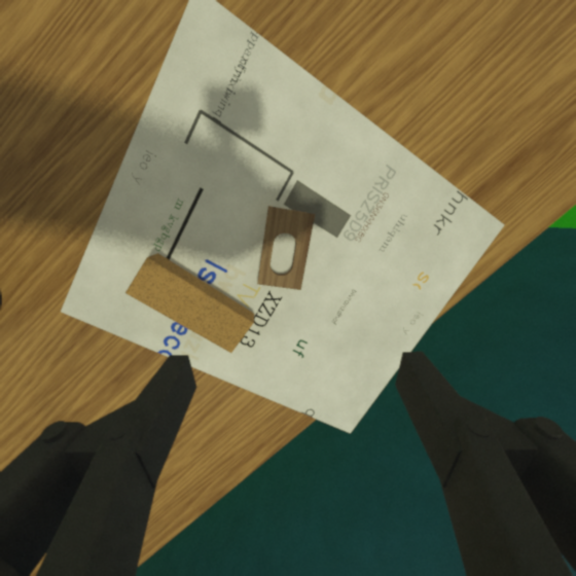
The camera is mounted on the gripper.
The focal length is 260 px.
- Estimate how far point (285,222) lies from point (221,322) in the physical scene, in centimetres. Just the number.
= 11.5
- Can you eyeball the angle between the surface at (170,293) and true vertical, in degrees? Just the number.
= 90
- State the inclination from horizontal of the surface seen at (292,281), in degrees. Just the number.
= 0
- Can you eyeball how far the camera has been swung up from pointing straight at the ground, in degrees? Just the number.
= 17
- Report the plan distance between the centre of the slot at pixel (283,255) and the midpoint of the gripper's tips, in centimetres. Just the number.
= 1.8
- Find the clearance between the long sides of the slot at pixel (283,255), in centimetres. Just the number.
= 2.3
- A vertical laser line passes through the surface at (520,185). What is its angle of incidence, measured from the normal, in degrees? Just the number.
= 0
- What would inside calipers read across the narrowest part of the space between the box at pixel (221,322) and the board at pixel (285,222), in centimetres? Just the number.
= 3.1
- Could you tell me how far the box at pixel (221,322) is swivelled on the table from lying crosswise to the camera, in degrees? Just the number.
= 36
